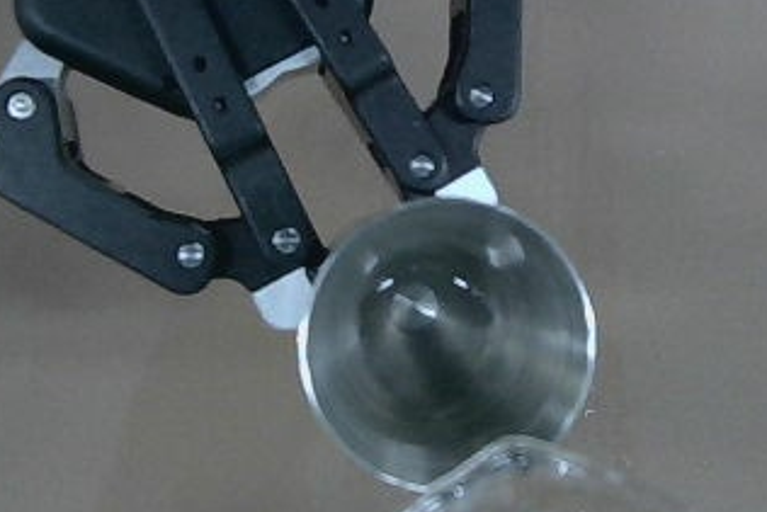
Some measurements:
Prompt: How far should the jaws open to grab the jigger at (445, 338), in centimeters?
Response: 4.8

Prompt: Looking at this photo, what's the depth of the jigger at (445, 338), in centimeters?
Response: 20.7

